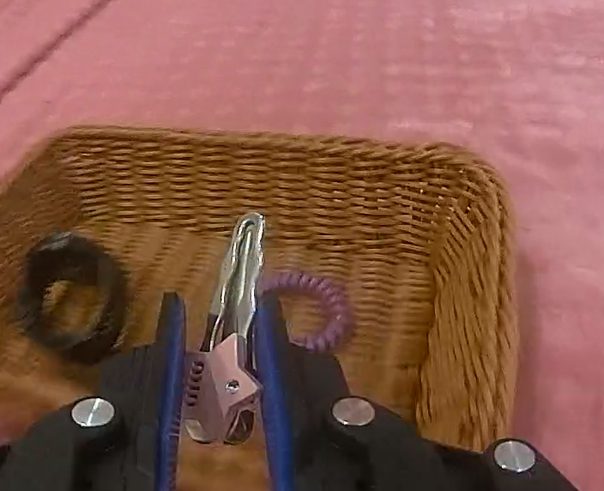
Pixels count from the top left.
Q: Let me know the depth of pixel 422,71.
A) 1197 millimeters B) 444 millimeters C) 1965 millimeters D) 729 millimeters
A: B
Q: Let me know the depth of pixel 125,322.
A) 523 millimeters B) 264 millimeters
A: B
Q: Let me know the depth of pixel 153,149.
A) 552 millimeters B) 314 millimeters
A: B
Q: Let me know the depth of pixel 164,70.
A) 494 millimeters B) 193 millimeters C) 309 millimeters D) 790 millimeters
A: A
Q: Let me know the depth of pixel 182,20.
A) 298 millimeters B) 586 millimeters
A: B
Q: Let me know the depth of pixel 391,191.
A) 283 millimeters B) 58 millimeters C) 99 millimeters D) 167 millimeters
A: A
